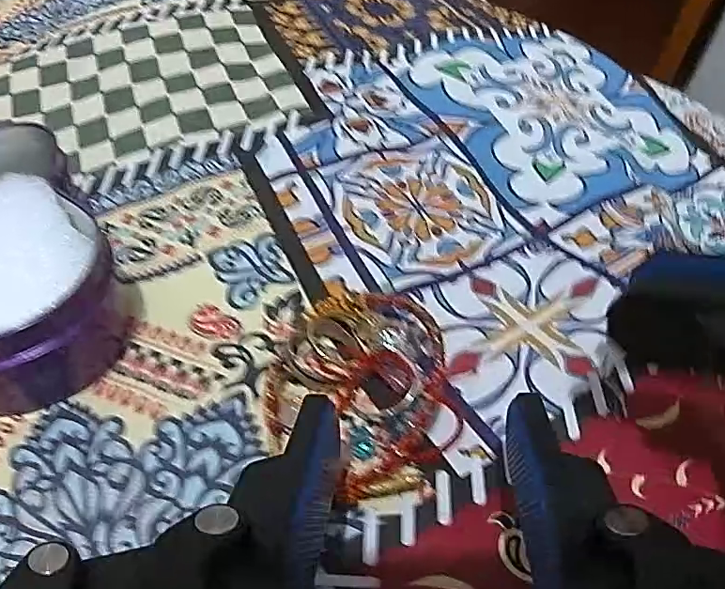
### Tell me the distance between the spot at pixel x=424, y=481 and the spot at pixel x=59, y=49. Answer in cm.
Just about 25.5 cm.

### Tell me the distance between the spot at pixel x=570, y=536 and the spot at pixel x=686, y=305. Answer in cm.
Just about 5.0 cm.

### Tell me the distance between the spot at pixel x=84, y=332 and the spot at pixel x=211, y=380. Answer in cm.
Just about 3.9 cm.

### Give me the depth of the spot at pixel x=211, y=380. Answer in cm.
Depth: 15.9 cm.

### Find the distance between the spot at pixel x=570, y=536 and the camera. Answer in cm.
Around 7.6 cm.

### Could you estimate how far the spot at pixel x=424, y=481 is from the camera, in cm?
Approximately 13.6 cm.

